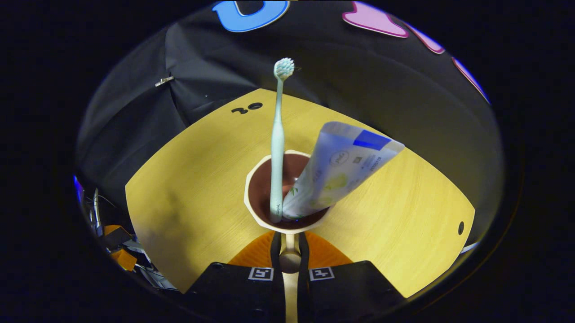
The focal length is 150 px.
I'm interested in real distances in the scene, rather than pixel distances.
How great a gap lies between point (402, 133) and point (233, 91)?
28.90 inches

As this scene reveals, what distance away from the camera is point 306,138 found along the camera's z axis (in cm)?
35.0

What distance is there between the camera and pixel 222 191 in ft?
0.895

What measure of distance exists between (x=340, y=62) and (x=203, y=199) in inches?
18.48

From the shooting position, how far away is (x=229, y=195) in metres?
0.266

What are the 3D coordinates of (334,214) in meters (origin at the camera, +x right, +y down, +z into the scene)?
(0.081, 0.097, 0.230)

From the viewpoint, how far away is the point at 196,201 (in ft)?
0.848

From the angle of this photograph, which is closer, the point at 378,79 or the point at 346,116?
the point at 378,79

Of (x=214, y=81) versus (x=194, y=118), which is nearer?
(x=214, y=81)

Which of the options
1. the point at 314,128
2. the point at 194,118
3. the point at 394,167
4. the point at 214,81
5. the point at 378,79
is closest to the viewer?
the point at 378,79

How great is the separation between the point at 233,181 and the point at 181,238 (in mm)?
195

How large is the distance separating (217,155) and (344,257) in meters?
0.359

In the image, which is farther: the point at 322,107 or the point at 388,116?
the point at 322,107

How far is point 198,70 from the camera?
18.19 inches

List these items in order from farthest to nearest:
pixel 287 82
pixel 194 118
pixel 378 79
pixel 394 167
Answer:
pixel 194 118 → pixel 287 82 → pixel 394 167 → pixel 378 79

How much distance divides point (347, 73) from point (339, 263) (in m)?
0.393

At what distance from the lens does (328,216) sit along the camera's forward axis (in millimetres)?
228

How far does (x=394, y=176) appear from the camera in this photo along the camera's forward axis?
10.35 inches

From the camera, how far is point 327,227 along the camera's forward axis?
0.707ft

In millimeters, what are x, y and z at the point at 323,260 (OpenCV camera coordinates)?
(25, 77, 78)

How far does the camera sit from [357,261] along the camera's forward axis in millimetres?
169

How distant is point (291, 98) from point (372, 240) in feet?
1.817

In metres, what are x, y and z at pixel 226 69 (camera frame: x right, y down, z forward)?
(-0.284, -0.505, 0.478)
